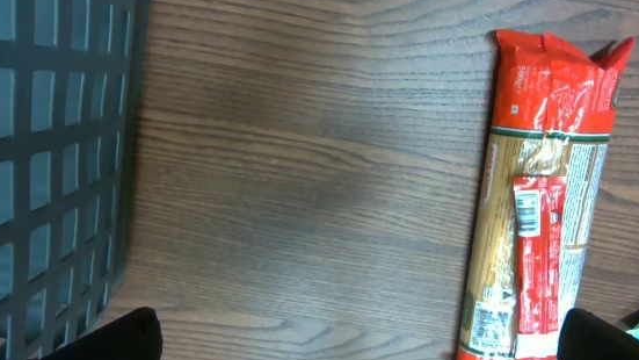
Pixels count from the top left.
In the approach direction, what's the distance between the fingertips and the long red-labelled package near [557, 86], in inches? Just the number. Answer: 7.2
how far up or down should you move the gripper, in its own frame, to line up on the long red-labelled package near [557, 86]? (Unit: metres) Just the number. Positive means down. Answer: -0.029
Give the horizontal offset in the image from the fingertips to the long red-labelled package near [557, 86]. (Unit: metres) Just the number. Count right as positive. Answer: 0.134
